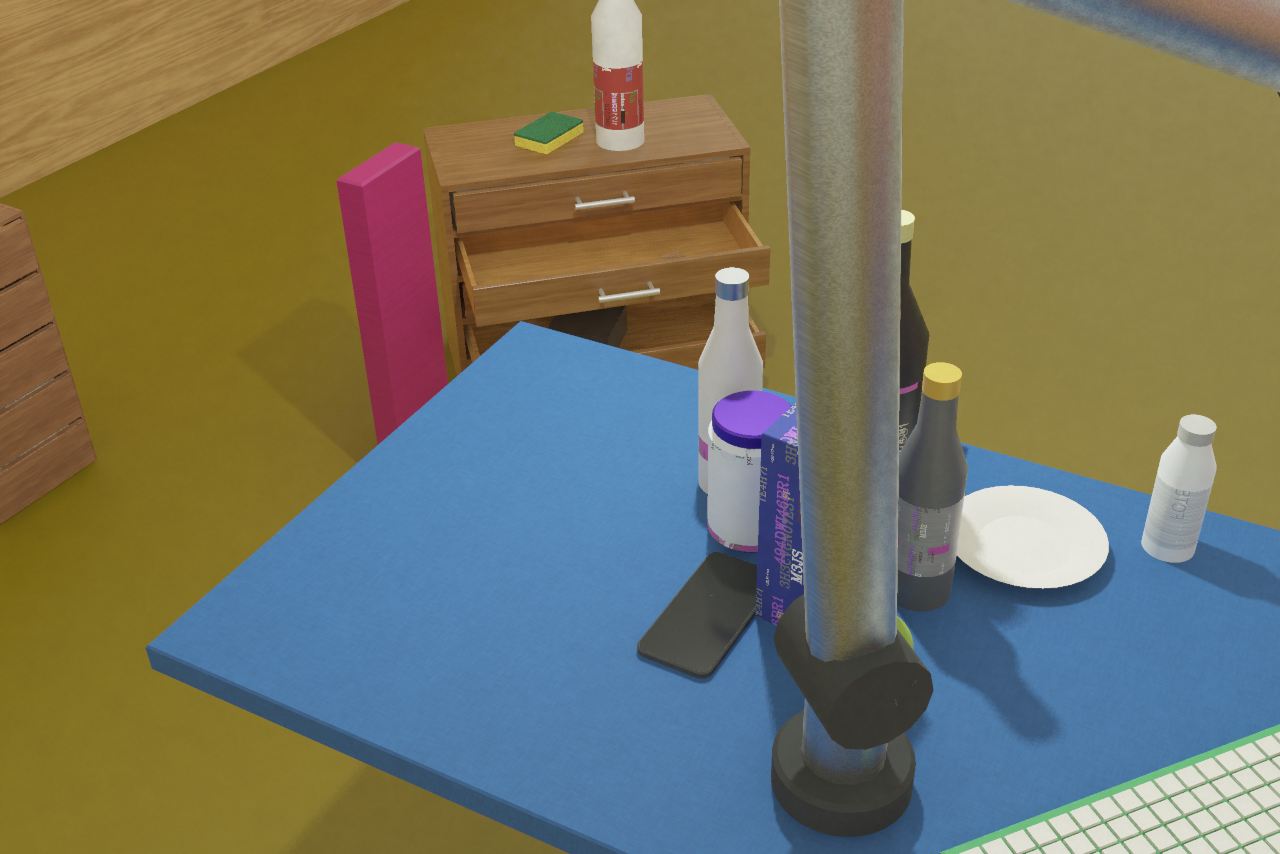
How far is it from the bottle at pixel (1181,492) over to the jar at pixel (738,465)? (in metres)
roughly 0.39 m
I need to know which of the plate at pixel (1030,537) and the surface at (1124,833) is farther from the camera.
the plate at pixel (1030,537)
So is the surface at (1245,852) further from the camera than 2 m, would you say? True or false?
false
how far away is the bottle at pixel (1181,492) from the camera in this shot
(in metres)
roughly 1.27 m
